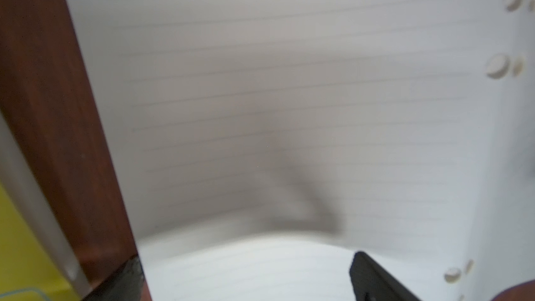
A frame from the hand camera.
How far forward must the end effector still travel before its fingertips draw even with the notebook near (325, 90)? Use a full sentence.
Answer:
The notebook near (325, 90) lies ahead of the gripper tips, along the gripper axis, by 2.0 cm.
The notebook near (325, 90): left or right of the hand? Use a full sentence.
Answer:
In the photo, the notebook near (325, 90) is found to the right of the gripper.
